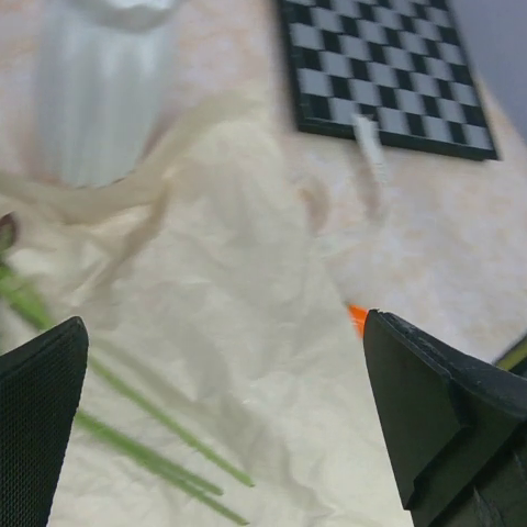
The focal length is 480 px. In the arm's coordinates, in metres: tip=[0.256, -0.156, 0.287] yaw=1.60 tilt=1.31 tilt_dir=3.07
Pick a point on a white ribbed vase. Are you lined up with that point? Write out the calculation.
White ribbed vase: at (105, 43)
Going straight down, the gripper lands at: (120, 418)
Error right in the picture: about -0.050 m
Error up in the picture: about 0.160 m
Picture right, in the arm's axes = (cos(yaw), sin(yaw)) = (cos(1.60), sin(1.60)) = (-0.029, 1.000)
Picture up, in the arm's axes = (-sin(yaw), cos(yaw)) = (-1.000, -0.029)
Move = error right * picture right + error up * picture up = -0.050 * (-0.029, 1.000) + 0.160 * (-1.000, -0.029) = (-0.159, -0.055) m
Target = tip + move = (0.256, -0.156) + (-0.159, -0.055) = (0.097, -0.211) m
Length of the move = sqrt((-0.159)^2 + (-0.055)^2) = 0.168 m
Lined up (within 0.02 m)? 0.168 >= 0.02, so no
